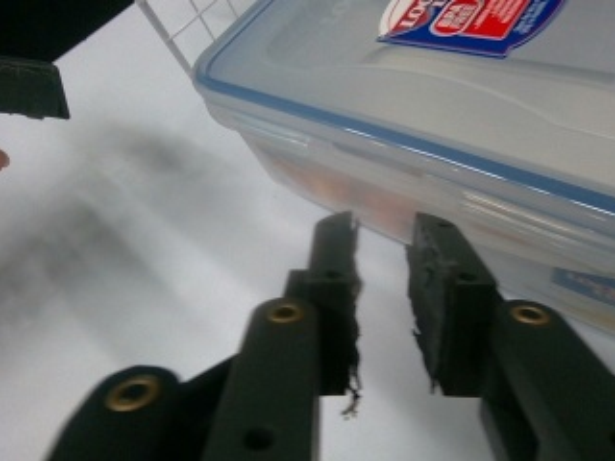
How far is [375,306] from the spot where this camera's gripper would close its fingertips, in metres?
0.07

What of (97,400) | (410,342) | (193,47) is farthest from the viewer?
(193,47)

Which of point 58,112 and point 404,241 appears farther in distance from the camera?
point 58,112

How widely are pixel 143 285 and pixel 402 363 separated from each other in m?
0.14

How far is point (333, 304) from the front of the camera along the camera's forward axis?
82 millimetres

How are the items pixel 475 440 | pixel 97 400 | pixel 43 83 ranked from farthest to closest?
pixel 43 83
pixel 475 440
pixel 97 400

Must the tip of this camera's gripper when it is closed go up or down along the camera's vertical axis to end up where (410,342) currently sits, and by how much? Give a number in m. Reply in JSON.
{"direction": "down", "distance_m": 0.037}

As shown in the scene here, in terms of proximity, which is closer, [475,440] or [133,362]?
[475,440]

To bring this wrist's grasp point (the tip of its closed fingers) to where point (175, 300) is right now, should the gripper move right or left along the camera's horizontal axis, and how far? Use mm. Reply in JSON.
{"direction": "left", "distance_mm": 83}

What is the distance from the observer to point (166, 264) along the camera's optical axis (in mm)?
228

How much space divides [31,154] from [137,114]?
94mm

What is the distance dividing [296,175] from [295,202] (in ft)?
0.08

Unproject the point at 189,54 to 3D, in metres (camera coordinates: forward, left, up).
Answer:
(0.349, 0.096, 0.144)

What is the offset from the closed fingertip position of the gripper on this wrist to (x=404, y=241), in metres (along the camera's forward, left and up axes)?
(0.068, -0.024, 0.002)

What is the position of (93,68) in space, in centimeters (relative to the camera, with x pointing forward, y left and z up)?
(39.6, 19.5, 14.9)

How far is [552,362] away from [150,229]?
0.23 metres

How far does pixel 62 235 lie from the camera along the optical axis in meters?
0.27

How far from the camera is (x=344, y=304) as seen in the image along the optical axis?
0.269 ft

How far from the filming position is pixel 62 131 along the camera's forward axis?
0.35m

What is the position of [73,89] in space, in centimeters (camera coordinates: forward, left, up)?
(38.6, 20.6, 12.5)

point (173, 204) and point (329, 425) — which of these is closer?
point (329, 425)

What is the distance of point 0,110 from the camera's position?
8.09 inches

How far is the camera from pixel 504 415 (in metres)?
0.07

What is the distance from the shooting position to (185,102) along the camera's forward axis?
0.31m

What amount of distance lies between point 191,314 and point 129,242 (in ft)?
0.23

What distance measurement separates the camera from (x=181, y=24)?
39.0 centimetres

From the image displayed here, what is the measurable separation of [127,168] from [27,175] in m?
0.10
